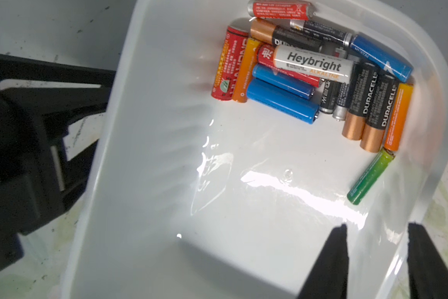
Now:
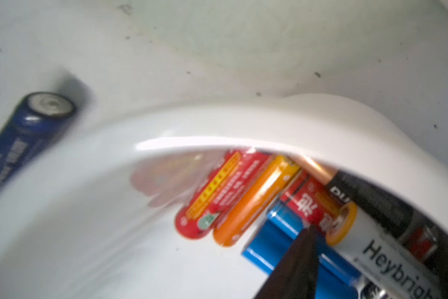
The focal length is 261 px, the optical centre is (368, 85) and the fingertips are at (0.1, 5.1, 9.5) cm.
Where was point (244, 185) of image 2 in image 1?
[235, 58]
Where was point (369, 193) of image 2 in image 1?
[292, 35]
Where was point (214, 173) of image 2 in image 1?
[220, 58]
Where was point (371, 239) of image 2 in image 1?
[289, 52]
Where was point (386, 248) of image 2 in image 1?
[300, 53]
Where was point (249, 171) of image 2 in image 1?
[234, 48]
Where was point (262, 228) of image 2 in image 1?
[254, 81]
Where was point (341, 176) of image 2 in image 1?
[275, 32]
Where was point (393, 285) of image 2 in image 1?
[311, 67]
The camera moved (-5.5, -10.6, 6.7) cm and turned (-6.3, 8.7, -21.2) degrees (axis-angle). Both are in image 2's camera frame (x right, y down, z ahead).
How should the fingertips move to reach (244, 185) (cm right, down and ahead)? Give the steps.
Match in image 1: (235, 58)
Lens distortion: small
Corrected for the turn = (235, 58) rotated by (6.3, -8.7, 21.2) degrees = (204, -35)
Disparity in y = -35 - 185 = -220 px
Pixels from centre = -35 - 85 = -120 px
Depth = (focal length * move down - pixels from centre * move ahead) / disparity = (261 * (-10.6) - (-120) * 6.7) / (-220) = (-2766.6 - (-804)) / (-220) = -1962.6 / (-220) = 8.9 cm
Right of the camera: about -4.3 cm
Down from the camera: about 3.2 cm
From the fingertips = (right, down, depth) - fingertips = (-4.3, 3.2, 8.9) - (0.1, 5.1, 9.5) = (-4.4, -1.9, -0.6) cm
Between the fingers? no
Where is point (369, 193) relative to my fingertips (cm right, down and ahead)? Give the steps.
Match in image 1: (292, 35)
Lens distortion: small
Corrected for the turn = (292, 35) rotated by (6.3, -8.7, 21.2) degrees = (276, -33)
Disparity in y = -33 - 193 = -226 px
Pixels from centre = -33 - 85 = -118 px
Depth = (focal length * move down - pixels from centre * move ahead) / disparity = (261 * (-10.6) - (-118) * 6.7) / (-226) = (-2766.6 - (-790.6)) / (-226) = -1976 / (-226) = 8.7 cm
Right of the camera: about 0.0 cm
Down from the camera: about 3.4 cm
From the fingertips = (right, down, depth) - fingertips = (0.0, 3.4, 8.7) - (0.1, 5.1, 9.5) = (-0.1, -1.7, -0.8) cm
Between the fingers? no
